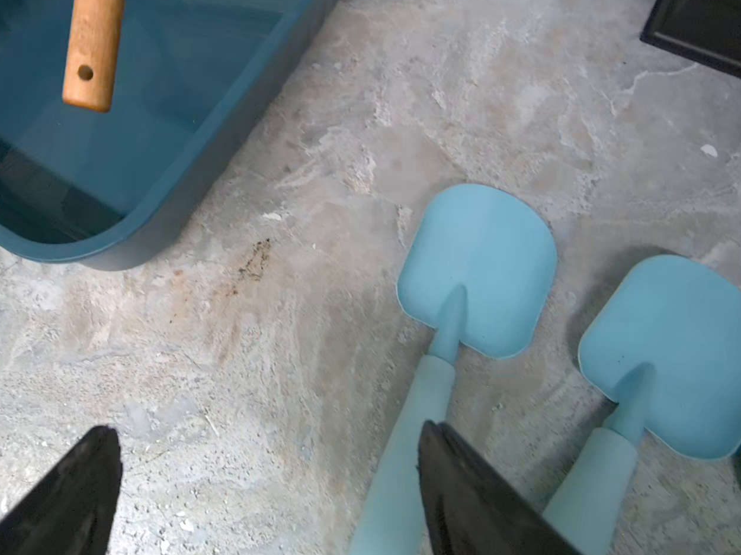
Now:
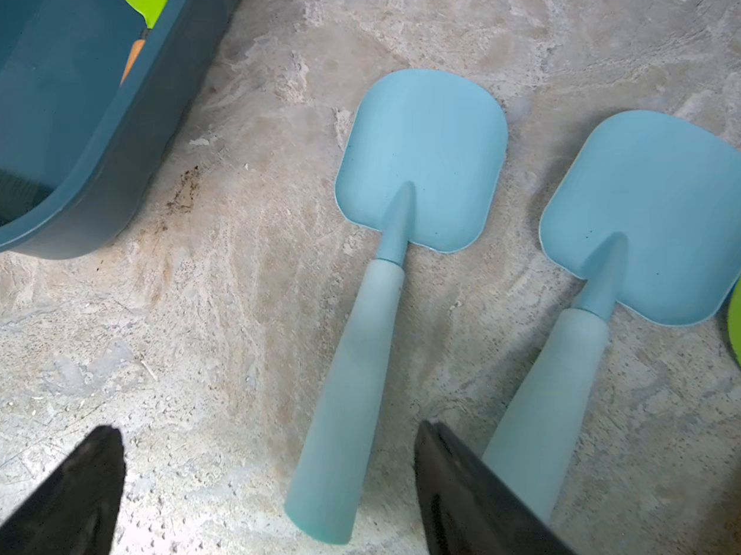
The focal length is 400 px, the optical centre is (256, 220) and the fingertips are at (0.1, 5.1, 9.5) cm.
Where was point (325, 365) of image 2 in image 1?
[375, 446]
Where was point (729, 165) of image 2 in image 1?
out of view
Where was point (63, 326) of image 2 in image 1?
[135, 371]
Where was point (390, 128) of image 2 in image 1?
[449, 234]
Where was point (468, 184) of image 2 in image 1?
[516, 297]
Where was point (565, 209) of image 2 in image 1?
[603, 333]
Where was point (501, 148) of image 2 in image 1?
[550, 270]
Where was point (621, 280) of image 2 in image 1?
[649, 407]
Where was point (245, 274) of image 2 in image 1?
[307, 348]
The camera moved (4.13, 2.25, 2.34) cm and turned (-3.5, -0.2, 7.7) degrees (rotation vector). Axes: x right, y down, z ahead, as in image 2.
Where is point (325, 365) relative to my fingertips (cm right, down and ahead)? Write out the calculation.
Match in image 1: (375, 446)
Lens distortion: small
With the camera's turn undone = (375, 446) rotated by (3.5, 0.2, -7.7) degrees = (400, 398)
Shift in x = 400 - 325 = 75 px
Pixels from centre = 400 - 256 = 144 px
Depth = (focal length × move right - pixels from centre × move ahead) / shift = (400 × 4.13 - 144 × 2.34) / 75 = (1652 - 336.96) / 75 = 1315.04 / 75 = 17.5 cm
Right of the camera ≈ 3.0 cm
Down from the camera ≈ 5.9 cm
From the fingertips = (right, down, depth) - fingertips = (3.0, 5.9, 17.5) - (0.1, 5.1, 9.5) = (2.9, 0.8, 8.0) cm
Between the fingers? no
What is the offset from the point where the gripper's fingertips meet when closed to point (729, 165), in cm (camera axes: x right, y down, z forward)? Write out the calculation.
Match in image 1: out of view, so can't triangulate
Estimated depth ≈ 17.2 cm
Right of the camera ≈ 20.5 cm
Down from the camera ≈ -2.2 cm
From the fingertips = (right, down, depth) - fingertips = (20.5, -2.2, 17.2) - (0.1, 5.1, 9.5) = (20.4, -7.3, 7.7) cm
Between the fingers? no
